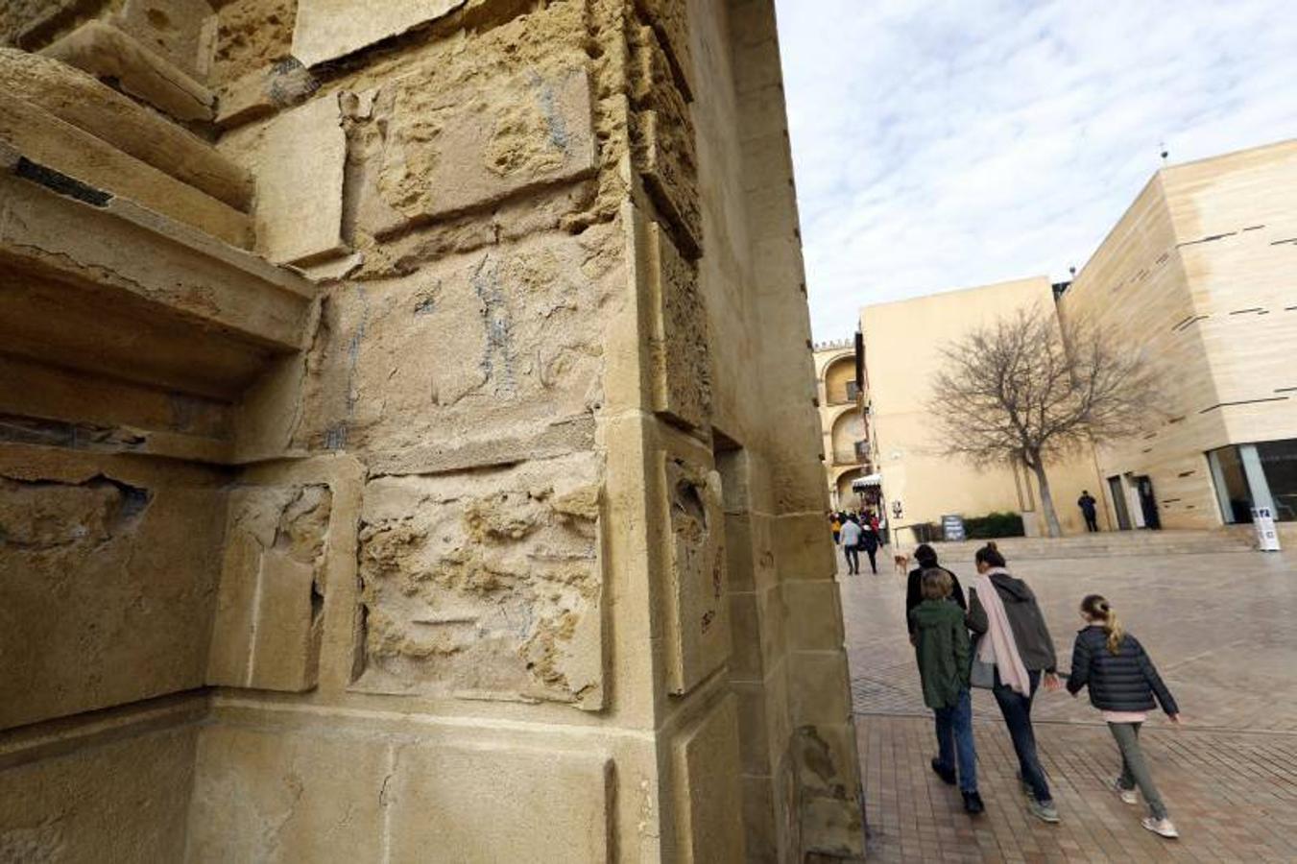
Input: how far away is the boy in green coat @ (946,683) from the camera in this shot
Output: approximately 14 ft
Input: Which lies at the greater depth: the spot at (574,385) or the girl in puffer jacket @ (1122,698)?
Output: the girl in puffer jacket @ (1122,698)
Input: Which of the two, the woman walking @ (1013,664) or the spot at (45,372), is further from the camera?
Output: the woman walking @ (1013,664)
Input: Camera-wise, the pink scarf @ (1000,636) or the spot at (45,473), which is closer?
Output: the spot at (45,473)
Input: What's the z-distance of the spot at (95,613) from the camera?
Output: approximately 6 ft
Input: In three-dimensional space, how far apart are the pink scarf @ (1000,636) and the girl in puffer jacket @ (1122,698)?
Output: approximately 2 ft
